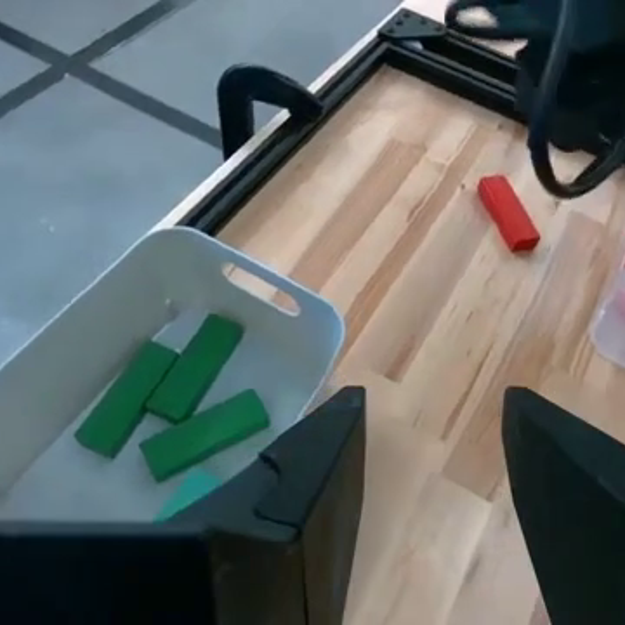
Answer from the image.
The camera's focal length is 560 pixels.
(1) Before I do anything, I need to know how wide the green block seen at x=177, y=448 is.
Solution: Approximately 2.7cm
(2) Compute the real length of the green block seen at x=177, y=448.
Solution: Approximately 7.4cm
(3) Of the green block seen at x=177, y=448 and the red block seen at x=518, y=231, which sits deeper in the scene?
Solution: The red block
